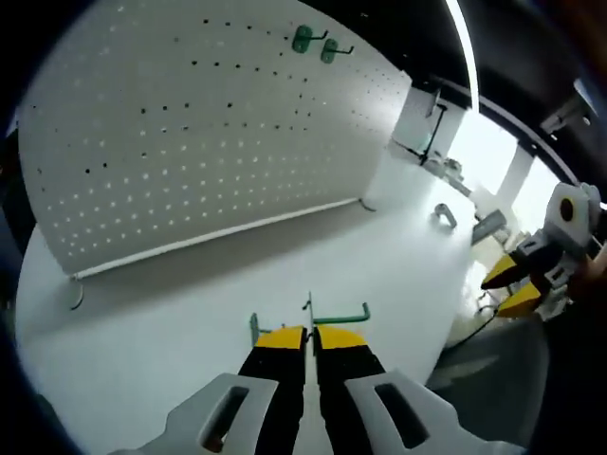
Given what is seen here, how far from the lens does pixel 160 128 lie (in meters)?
0.154

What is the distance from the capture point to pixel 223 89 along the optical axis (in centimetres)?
17.2

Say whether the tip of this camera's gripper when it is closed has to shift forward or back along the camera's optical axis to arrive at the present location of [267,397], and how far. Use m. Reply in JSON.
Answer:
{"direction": "back", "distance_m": 0.080}

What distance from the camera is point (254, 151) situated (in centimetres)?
26.0

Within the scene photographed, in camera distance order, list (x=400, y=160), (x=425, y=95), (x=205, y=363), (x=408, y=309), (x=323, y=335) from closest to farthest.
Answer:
(x=323, y=335) < (x=205, y=363) < (x=408, y=309) < (x=400, y=160) < (x=425, y=95)

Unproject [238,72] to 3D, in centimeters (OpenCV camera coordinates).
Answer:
(-7.7, -18.1, 16.7)

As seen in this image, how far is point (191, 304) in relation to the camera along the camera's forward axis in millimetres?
209

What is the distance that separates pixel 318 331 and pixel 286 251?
0.763 ft

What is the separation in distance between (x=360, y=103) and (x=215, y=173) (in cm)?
29.0

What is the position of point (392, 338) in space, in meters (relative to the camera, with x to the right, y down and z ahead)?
(0.124, 0.155, 0.244)

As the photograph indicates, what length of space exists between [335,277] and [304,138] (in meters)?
0.228

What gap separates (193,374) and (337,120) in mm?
421

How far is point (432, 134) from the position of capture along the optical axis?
1.677 metres

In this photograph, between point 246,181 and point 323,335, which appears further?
point 246,181

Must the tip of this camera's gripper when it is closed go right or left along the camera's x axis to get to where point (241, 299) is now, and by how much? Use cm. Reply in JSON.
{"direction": "left", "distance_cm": 8.1}

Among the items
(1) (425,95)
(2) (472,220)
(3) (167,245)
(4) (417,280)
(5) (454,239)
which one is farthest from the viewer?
(1) (425,95)

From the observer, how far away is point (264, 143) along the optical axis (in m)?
0.261

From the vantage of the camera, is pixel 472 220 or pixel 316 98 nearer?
pixel 316 98

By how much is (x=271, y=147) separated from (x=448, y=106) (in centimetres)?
607.9

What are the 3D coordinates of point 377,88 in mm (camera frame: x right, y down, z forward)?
(141, -287, 312)

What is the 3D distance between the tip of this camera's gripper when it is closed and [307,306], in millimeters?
143

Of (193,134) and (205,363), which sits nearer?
(205,363)

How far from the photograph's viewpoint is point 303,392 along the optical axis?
0.546 feet

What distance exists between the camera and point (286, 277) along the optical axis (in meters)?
0.289

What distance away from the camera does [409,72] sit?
3.414 metres

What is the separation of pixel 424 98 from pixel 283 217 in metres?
5.806

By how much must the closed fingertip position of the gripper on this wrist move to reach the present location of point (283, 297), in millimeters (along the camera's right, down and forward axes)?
(-29, 38, 136)
